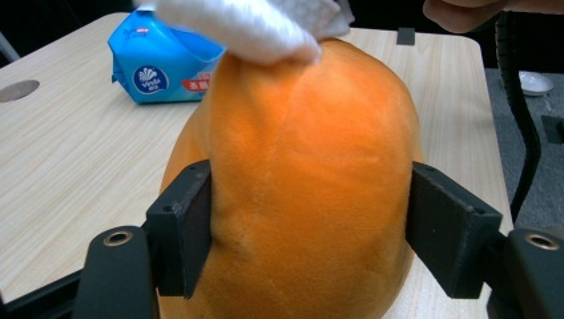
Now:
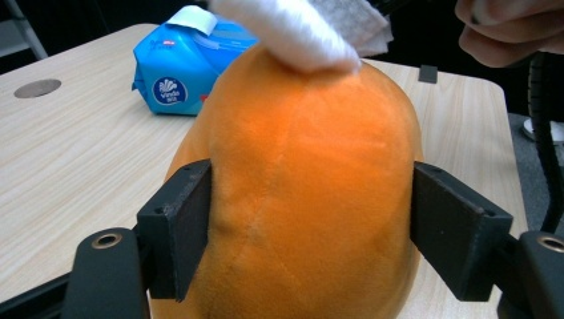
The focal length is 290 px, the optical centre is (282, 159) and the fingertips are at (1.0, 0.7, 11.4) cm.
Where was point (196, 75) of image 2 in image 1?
[174, 60]
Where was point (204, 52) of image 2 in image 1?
[179, 36]
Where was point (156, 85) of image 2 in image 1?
[136, 75]
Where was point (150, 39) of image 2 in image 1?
[123, 28]
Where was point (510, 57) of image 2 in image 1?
[474, 22]
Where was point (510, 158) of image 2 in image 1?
[487, 116]
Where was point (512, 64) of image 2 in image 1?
[477, 28]
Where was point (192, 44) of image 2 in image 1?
[166, 29]
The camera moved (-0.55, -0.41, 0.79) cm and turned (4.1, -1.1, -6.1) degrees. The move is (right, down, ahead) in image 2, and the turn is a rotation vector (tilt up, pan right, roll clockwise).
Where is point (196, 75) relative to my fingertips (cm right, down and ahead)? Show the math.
In image 1: (174, 60)
Lens distortion: small
With the camera's turn undone = (174, 60) rotated by (-4.1, 1.1, 6.1) degrees = (192, 73)
Disparity in x = 192 - 196 = -4 px, too small to triangulate
Depth: about 26.4 cm
Right of the camera: about -7.9 cm
Down from the camera: about -7.8 cm
Offset = (right, down, depth) - fingertips = (-7.9, -7.8, 26.4) - (1.0, 0.7, 11.4) = (-8.9, -8.5, 15.0) cm
If I closed now, would that point be between the fingertips? no
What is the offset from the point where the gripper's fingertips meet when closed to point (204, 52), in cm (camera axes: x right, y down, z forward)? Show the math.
In image 1: (179, 36)
Lens distortion: small
With the camera's turn undone = (179, 36) rotated by (-4.1, 1.1, 6.1) degrees = (200, 51)
Disparity in x = 200 - 204 = -4 px, too small to triangulate
Depth: about 26.6 cm
Right of the camera = (x - centre x) * depth / focal length = (204 - 282) * 26.6 / 290 = -7.2 cm
Down from the camera = (y - centre y) * depth / focal length = (52 - 159) * 26.6 / 290 = -9.8 cm
Offset = (right, down, depth) - fingertips = (-7.2, -9.8, 26.6) - (1.0, 0.7, 11.4) = (-8.2, -10.5, 15.2) cm
If I closed now, would that point be between the fingertips? no
